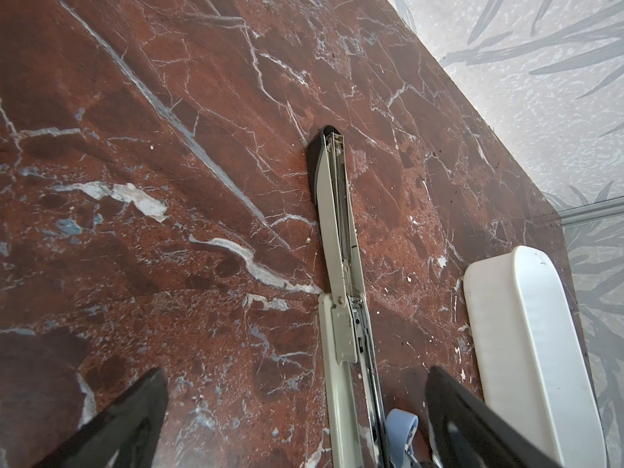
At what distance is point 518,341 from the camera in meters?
0.294

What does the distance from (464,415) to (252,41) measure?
288mm

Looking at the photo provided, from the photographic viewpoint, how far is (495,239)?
0.469 meters

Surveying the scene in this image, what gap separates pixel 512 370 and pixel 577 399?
0.521 ft

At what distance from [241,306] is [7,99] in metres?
0.168

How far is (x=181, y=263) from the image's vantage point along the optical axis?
162mm

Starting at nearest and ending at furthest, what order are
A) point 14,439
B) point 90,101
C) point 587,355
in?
point 14,439 < point 90,101 < point 587,355

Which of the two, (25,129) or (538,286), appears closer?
(25,129)

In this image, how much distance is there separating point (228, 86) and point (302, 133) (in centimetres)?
7.5

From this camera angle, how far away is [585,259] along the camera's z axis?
0.753 m

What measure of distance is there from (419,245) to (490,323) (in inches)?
4.53

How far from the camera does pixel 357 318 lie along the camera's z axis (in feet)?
0.668

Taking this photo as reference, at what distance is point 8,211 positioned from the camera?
119 mm

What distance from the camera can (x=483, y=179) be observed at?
50.0 centimetres

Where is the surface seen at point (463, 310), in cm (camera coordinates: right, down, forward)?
(19.2, 9.2, 35.2)

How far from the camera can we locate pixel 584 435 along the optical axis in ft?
1.175

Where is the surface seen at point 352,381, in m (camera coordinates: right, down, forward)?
(0.030, 0.106, 0.205)

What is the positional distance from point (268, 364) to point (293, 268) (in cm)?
6.8

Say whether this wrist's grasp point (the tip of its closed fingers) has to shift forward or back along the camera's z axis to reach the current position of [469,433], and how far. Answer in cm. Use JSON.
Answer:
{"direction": "back", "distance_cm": 2.0}

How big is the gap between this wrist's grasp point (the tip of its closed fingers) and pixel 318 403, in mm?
125

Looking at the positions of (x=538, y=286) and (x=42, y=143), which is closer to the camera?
(x=42, y=143)

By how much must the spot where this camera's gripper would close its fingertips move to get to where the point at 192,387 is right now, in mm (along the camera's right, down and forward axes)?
(-64, 34, 57)

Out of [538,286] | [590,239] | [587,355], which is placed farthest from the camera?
[590,239]

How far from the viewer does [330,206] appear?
0.718 feet

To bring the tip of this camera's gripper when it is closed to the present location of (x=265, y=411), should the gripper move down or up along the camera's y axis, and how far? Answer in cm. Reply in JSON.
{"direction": "down", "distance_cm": 6.0}

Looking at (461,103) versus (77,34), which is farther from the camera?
(461,103)

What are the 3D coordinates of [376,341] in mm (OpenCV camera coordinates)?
(59, 93, 248)
